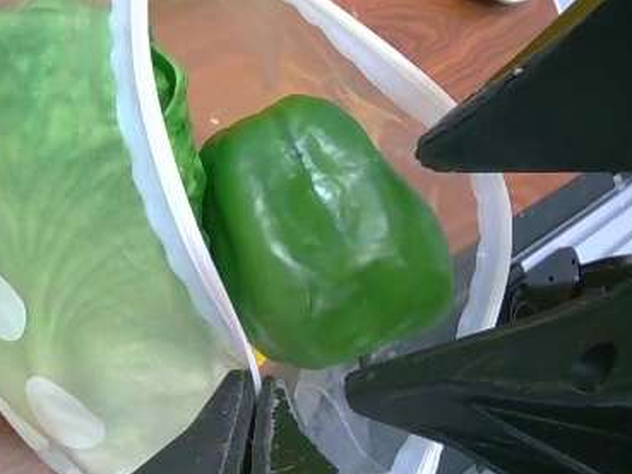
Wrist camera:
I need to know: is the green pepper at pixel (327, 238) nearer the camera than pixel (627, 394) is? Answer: Nope.
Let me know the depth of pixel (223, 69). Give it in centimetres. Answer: Approx. 44.9 centimetres.
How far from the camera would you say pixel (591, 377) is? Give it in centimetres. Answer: Approx. 10.3 centimetres.
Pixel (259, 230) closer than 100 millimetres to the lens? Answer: Nope.
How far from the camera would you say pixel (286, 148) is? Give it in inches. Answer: Approx. 8.2 inches.
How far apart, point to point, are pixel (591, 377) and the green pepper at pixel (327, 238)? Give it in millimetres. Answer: Approx. 110 millimetres.
